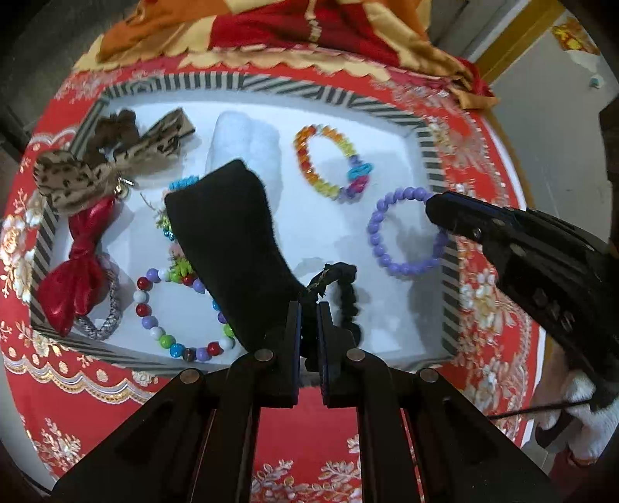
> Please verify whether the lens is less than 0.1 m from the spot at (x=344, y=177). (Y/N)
N.
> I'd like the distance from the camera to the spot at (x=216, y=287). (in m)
Depth: 0.111 m.
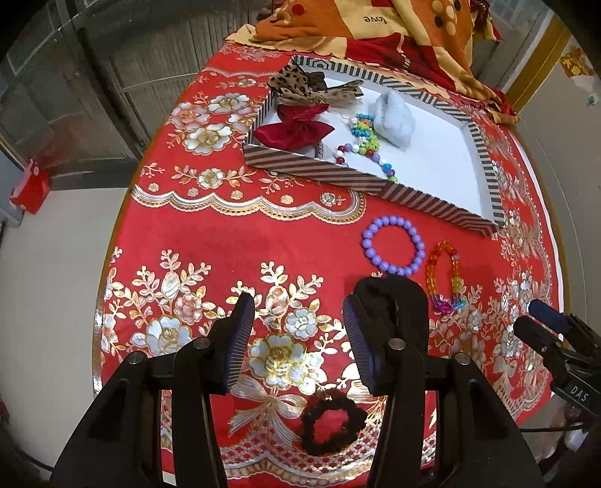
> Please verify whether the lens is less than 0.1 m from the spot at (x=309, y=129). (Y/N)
N.
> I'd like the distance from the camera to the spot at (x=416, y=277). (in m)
Depth: 0.214 m.
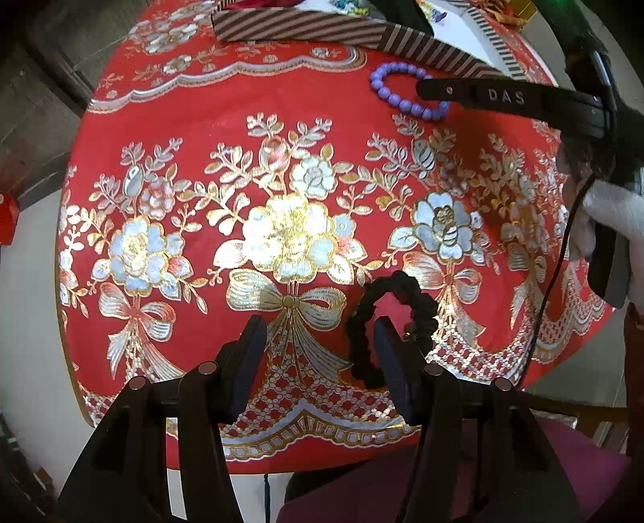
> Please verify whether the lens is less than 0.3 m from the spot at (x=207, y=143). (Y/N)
Y.
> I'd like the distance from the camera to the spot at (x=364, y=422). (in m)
Depth: 0.135 m.
